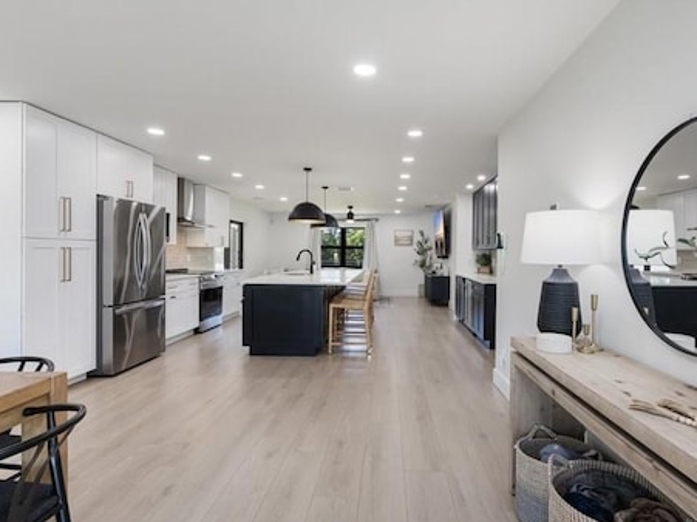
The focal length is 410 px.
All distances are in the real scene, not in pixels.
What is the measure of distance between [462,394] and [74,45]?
373 centimetres

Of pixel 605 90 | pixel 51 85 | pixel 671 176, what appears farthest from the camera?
pixel 51 85

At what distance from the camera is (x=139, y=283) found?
480cm

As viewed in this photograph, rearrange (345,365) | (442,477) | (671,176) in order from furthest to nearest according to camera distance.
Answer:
1. (345,365)
2. (442,477)
3. (671,176)

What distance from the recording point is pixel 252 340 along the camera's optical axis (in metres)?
5.23

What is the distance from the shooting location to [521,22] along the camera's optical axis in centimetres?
200

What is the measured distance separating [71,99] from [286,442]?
3.10 m

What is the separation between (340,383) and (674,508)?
114 inches

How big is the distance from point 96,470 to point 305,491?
1249mm

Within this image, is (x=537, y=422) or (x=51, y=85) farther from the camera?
(x=51, y=85)

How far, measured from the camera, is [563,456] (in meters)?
1.88

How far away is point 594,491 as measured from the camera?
1.61m

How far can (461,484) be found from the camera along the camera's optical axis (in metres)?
2.23

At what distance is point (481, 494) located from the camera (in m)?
2.12

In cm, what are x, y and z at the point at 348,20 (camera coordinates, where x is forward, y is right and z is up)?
(209, 1, 122)

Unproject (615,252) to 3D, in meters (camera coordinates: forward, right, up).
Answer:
(1.86, 1.28, 0.04)

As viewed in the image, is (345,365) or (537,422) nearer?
(537,422)

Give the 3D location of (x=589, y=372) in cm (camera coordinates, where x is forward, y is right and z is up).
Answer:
(152, 94, -43)

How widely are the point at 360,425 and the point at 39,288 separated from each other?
116 inches

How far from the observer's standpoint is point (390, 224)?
37.8 feet

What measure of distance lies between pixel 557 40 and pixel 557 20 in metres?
0.20

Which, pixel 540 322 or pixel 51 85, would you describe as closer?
pixel 540 322

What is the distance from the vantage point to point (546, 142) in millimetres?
2691
